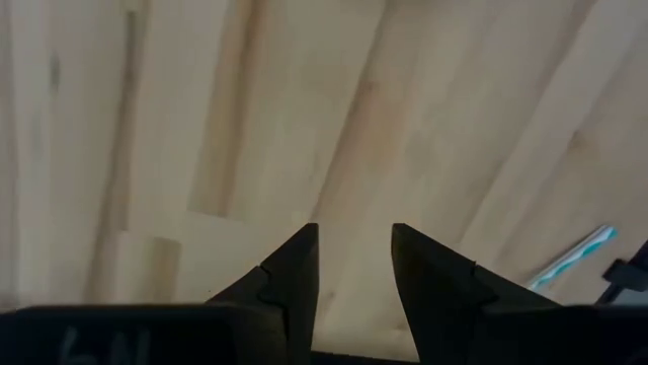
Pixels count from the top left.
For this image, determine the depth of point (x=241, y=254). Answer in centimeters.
25.9 cm
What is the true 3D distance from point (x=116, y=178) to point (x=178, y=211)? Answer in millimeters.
45 mm
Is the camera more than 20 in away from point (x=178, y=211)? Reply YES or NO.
NO
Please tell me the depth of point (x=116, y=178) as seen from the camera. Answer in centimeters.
21.9 cm
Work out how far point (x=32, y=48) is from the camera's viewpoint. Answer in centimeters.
18.3 cm
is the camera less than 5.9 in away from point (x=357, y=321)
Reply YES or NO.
NO
